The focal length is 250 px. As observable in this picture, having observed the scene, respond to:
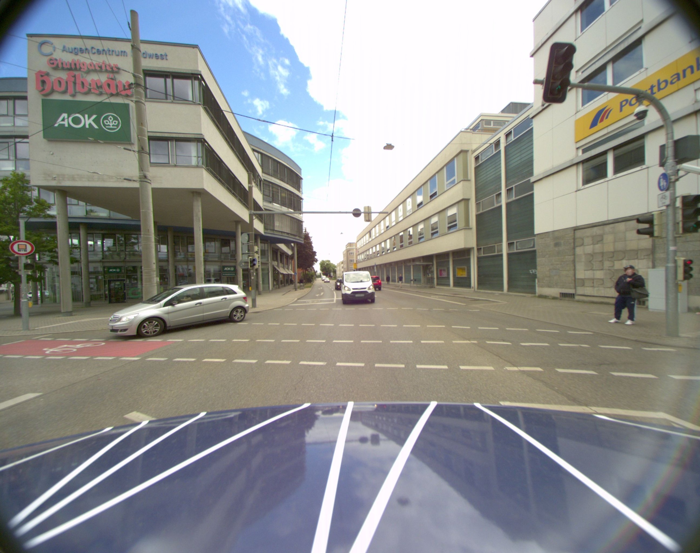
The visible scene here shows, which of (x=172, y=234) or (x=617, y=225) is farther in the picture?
(x=172, y=234)

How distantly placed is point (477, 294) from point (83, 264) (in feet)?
105

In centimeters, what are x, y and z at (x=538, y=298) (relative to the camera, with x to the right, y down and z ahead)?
(1039, 105, 1366)

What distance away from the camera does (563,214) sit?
12.0 m

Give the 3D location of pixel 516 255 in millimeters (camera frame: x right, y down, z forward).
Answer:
(10784, -1569, 16072)

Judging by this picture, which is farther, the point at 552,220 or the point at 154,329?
the point at 552,220

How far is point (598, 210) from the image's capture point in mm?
10462

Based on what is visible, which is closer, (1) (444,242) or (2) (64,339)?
(2) (64,339)

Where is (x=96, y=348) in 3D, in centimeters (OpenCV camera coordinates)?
(-735, 200, 708)

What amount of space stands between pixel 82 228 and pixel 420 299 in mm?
28061

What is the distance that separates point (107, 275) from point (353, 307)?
80.8 feet

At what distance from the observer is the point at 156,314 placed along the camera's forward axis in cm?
773

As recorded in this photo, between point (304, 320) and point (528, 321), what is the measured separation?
8.26m

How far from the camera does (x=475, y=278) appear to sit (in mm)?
20338

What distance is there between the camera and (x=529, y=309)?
36.3 ft

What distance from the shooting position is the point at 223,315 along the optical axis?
930cm

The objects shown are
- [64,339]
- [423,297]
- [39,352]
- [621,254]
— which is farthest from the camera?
[423,297]

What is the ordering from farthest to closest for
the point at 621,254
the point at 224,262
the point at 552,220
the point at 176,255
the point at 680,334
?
the point at 224,262
the point at 176,255
the point at 552,220
the point at 621,254
the point at 680,334

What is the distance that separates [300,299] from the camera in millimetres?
20670

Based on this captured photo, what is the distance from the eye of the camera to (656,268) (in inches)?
344

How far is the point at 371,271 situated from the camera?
200 ft

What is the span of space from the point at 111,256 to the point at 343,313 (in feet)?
103

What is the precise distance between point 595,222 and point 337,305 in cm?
1287
